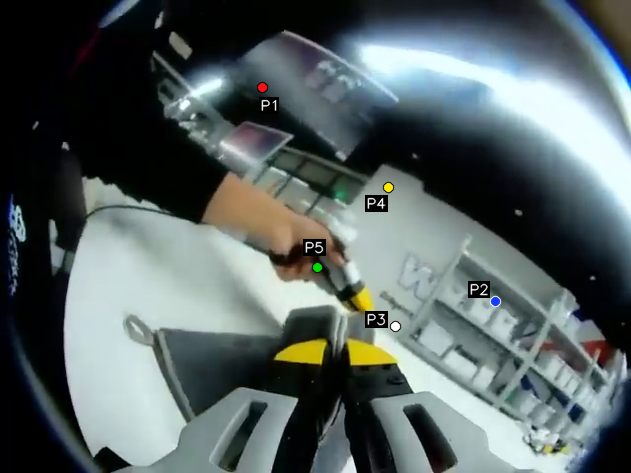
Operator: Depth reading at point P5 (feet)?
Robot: ~1.1 ft
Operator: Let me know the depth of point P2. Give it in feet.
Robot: ~7.0 ft
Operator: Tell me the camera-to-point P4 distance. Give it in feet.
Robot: ~11.2 ft
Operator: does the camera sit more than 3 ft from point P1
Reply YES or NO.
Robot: NO
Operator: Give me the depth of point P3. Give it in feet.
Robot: ~8.9 ft
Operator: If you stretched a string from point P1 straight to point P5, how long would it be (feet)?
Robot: ~2.1 ft
